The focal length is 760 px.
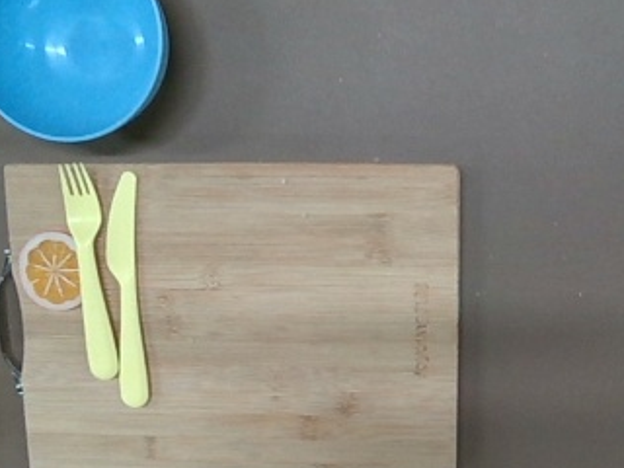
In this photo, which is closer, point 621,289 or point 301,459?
point 621,289

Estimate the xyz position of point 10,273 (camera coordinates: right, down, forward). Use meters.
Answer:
(-0.226, 0.032, 0.607)

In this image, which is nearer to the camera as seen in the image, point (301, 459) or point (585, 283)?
point (585, 283)

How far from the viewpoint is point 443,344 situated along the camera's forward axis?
53.7 cm

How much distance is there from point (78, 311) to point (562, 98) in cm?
38.4

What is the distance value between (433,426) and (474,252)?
13.2cm

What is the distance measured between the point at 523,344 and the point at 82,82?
14.47 inches

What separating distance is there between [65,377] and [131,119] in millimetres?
205

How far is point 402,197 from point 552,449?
221mm

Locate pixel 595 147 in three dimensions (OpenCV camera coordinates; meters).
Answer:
(0.201, -0.062, 0.517)

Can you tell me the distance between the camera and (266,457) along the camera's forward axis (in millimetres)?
572

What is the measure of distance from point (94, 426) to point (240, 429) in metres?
0.114

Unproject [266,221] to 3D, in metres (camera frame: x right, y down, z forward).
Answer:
(-0.031, -0.008, 0.552)

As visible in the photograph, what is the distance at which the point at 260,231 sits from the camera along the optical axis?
21.78 inches

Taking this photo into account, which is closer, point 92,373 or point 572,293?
point 572,293

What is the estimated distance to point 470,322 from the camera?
0.545m

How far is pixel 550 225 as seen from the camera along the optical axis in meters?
0.528

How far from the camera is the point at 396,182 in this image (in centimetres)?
53.3

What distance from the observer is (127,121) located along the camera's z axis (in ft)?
1.741

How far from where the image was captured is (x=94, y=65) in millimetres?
567

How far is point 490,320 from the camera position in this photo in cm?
54.2
